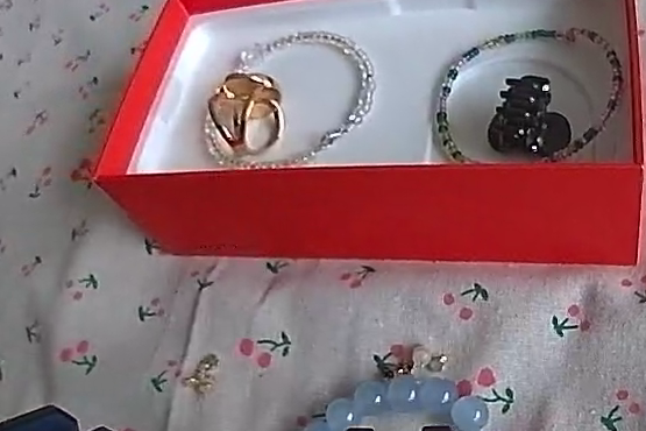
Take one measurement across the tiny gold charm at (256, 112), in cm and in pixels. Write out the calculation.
Real span ≈ 2.7 cm
Opposite edges: (209, 116), (282, 110)
Apparent span = √((282 - 209)² + (116 - 110)²) = 73 px
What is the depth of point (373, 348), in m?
0.240
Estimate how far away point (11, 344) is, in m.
0.280
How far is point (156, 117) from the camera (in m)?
0.256
